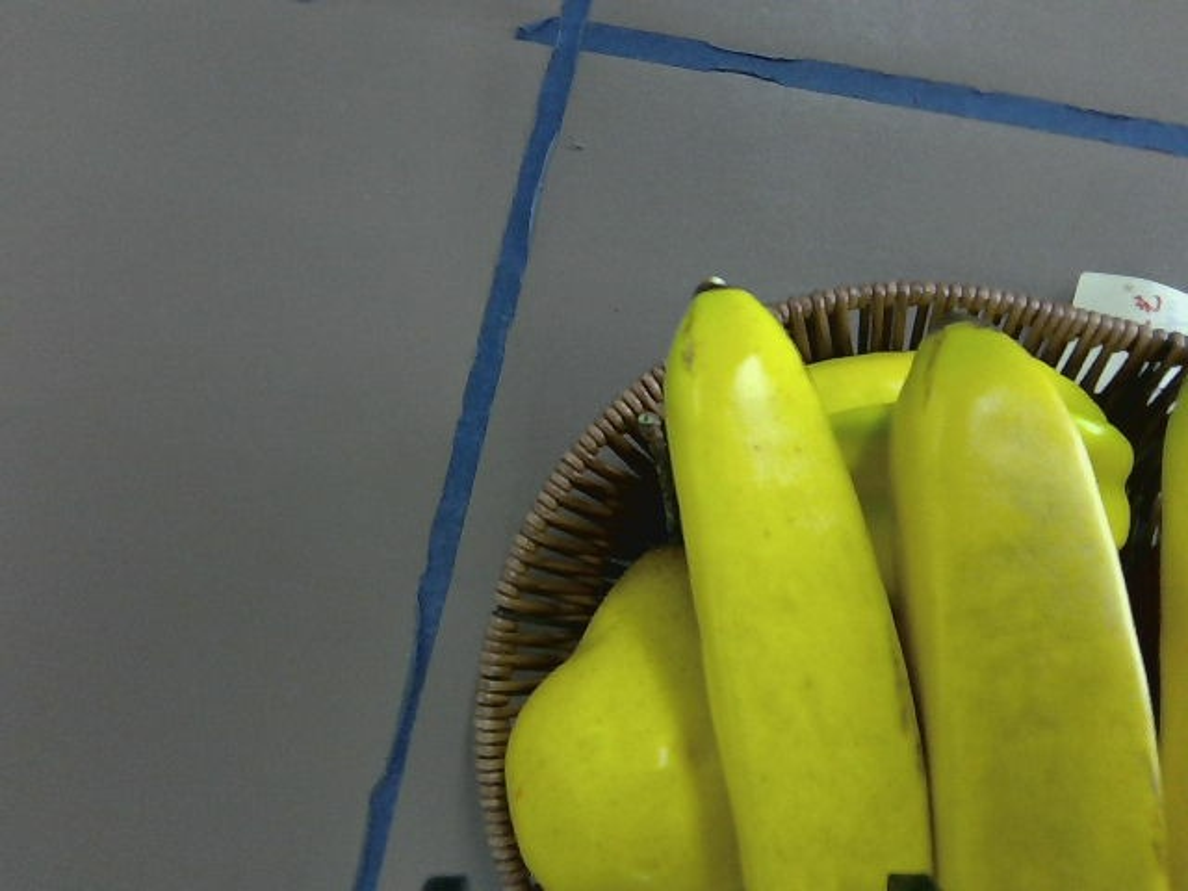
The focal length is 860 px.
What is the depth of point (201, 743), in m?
0.282
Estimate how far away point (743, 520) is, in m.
0.162
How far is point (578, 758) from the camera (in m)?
0.188
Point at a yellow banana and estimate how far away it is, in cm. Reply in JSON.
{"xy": [806, 676], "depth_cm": 15.5}
